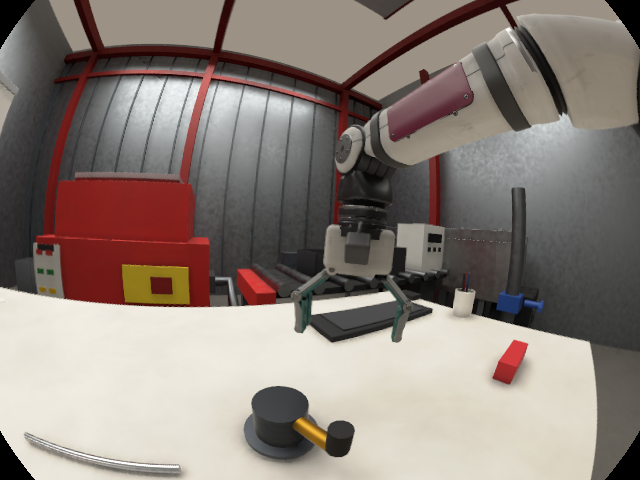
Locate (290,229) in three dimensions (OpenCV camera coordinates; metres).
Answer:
(-0.476, -0.169, 3.603)

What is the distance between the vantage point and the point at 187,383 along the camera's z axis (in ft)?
0.936

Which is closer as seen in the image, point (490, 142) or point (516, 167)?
point (516, 167)

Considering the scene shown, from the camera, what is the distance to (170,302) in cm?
126.5

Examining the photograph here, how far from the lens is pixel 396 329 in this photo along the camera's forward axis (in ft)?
0.882

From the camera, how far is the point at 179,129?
260.6cm

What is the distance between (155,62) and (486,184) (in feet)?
18.106

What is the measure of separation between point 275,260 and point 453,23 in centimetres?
449.2

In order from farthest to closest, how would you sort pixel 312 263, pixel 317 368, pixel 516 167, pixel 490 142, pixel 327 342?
1. pixel 490 142
2. pixel 516 167
3. pixel 312 263
4. pixel 327 342
5. pixel 317 368

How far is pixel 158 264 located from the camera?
1240 millimetres

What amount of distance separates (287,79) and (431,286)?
4023mm

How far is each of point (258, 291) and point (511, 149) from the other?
3.388 metres

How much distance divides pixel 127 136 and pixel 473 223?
521.7 centimetres

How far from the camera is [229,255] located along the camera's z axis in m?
3.145

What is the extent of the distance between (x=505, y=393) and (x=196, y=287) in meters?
1.656

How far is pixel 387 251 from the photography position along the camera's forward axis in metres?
0.254

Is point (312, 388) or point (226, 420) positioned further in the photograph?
point (312, 388)

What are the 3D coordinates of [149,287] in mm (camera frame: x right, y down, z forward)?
(-1151, 321, 1188)

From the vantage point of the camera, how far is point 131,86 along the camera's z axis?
2052 millimetres

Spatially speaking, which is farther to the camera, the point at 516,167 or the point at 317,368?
the point at 516,167

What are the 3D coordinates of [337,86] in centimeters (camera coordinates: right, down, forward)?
(34.6, -303.7, 372.0)

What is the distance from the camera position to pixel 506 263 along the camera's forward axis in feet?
4.432

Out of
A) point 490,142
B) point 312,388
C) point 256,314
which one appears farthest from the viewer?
point 490,142
